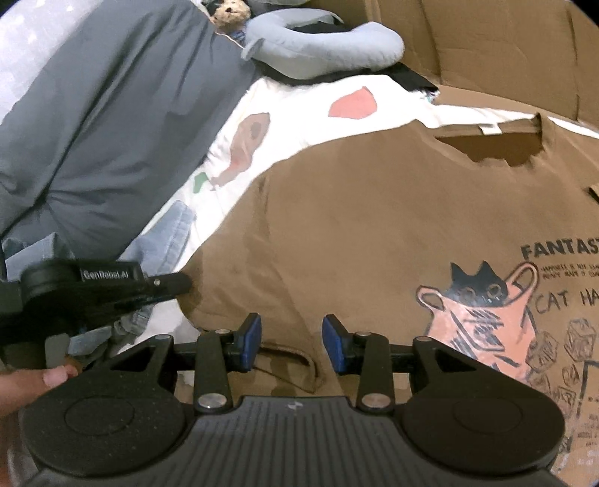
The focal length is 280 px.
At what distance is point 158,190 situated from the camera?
428mm

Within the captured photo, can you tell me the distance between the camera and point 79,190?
1.134ft

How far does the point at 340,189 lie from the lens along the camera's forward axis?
27.4 cm

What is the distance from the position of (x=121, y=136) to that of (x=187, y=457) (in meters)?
0.479

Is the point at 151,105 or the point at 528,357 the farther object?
the point at 151,105

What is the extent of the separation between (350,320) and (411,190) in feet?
0.461

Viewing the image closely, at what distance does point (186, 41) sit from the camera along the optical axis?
361 millimetres

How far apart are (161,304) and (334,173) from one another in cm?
22.8

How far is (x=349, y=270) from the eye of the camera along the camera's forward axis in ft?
0.724

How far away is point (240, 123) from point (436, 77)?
1.361ft

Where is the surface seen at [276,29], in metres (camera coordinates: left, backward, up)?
(0.040, -0.370, 0.396)

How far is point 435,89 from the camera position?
1.270ft

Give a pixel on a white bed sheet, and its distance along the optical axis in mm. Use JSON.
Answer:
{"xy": [299, 109], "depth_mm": 368}

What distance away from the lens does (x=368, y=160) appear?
0.940 feet

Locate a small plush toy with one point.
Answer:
(228, 13)

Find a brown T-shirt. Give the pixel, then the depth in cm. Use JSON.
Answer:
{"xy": [374, 209], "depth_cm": 24.8}

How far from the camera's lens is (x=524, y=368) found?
12.0cm

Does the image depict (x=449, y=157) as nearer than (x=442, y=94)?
Yes

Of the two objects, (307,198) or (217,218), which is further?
(217,218)

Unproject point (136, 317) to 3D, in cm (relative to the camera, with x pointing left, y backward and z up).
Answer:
(17.5, -25.9, -6.6)
